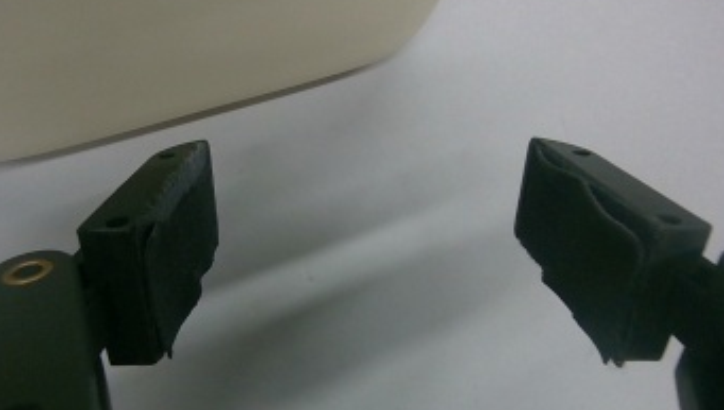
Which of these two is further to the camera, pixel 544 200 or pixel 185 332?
pixel 185 332

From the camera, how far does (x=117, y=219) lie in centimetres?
7.2

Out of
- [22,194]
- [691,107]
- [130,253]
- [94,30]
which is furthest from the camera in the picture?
[691,107]

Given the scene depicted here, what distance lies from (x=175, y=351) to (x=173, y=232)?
0.056 m

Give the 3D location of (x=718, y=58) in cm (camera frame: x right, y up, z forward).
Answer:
(15.4, 6.4, 20.5)

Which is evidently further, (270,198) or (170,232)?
(270,198)

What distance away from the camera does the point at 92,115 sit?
11.8cm

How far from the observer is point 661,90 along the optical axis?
0.191 meters

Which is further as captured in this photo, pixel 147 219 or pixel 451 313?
pixel 451 313

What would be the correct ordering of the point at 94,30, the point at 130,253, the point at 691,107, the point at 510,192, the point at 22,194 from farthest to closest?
1. the point at 691,107
2. the point at 510,192
3. the point at 22,194
4. the point at 94,30
5. the point at 130,253

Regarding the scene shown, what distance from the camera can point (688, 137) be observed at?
186 mm

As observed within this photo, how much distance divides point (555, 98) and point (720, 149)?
7.1 cm

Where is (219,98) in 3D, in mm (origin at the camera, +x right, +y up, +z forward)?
(-43, 32, 136)

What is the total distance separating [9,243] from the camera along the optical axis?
119mm

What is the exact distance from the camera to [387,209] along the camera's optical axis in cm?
14.7

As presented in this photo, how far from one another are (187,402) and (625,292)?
10.4cm

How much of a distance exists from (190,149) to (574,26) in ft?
0.552

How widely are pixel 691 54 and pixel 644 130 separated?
0.172ft

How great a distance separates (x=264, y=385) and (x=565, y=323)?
0.094 meters

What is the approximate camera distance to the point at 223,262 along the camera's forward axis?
0.131 m

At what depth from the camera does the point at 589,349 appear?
0.149 m

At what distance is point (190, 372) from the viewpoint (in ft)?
0.398

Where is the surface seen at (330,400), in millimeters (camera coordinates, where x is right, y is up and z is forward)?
(-9, -53, 127)
